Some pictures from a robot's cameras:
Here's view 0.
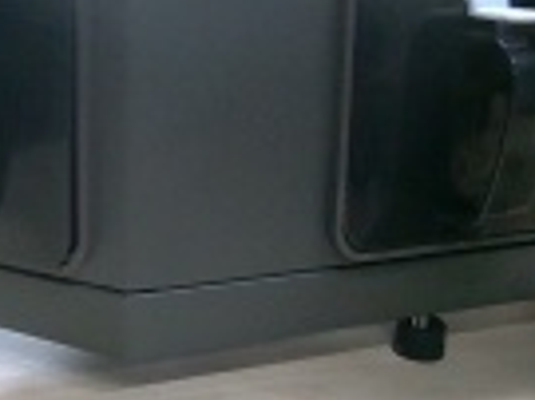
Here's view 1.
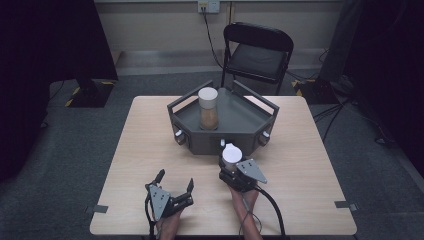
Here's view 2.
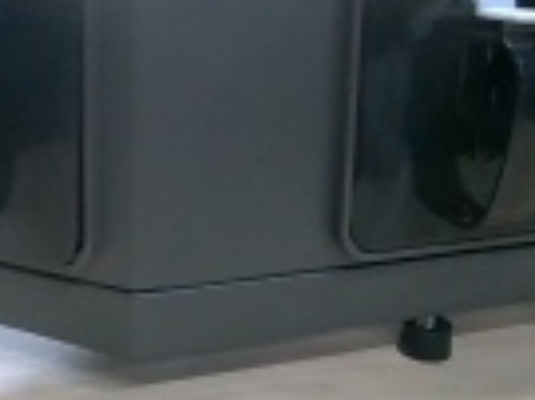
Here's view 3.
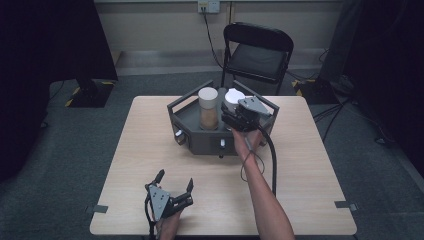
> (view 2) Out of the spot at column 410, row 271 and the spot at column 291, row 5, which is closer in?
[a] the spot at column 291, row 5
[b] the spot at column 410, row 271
a
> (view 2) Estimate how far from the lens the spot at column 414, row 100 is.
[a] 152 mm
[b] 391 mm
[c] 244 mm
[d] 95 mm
c
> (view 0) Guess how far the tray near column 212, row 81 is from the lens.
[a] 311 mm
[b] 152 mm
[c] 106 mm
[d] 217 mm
d
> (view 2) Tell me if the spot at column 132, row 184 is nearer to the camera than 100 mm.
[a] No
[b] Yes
a
